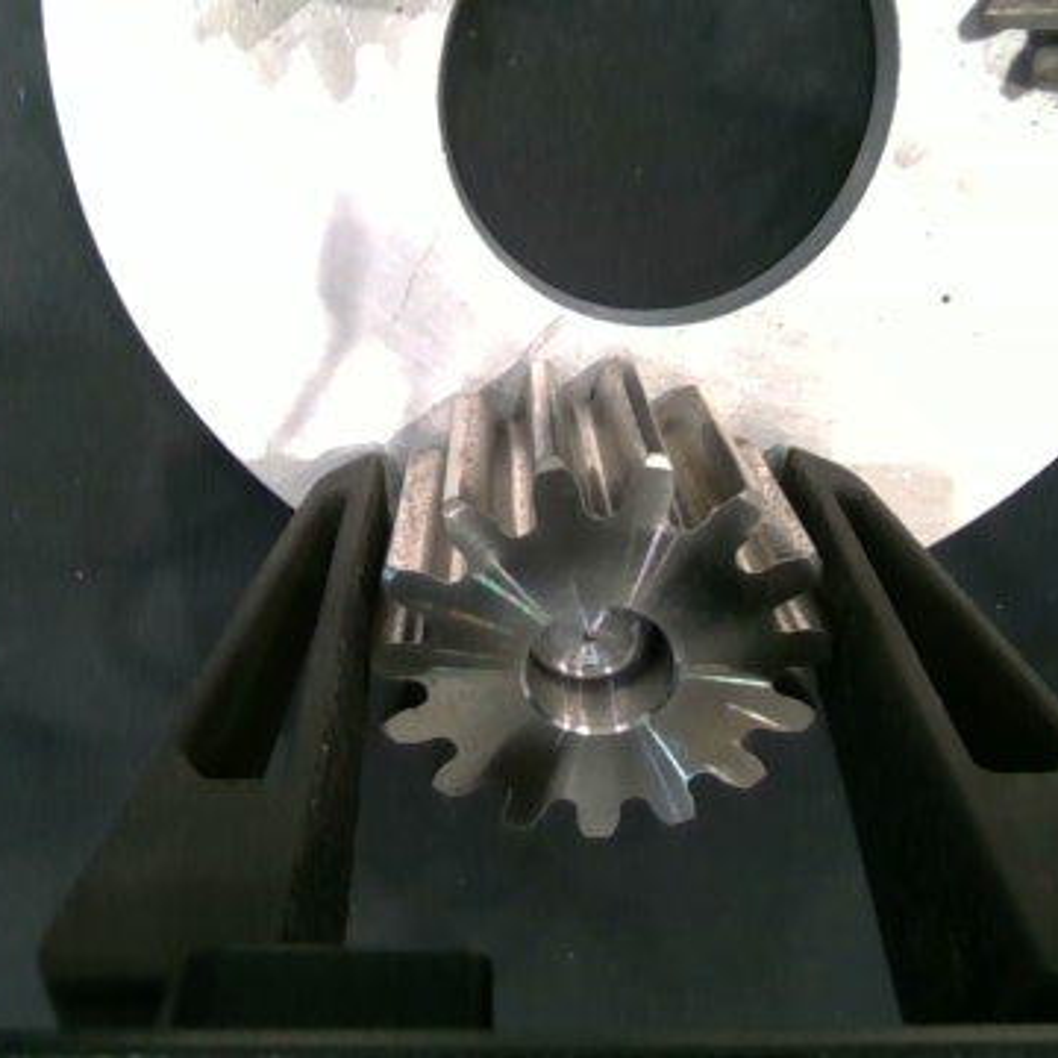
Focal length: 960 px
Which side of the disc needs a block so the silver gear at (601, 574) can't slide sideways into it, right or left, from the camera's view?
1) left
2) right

1) left

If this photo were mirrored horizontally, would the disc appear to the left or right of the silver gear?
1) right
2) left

2) left

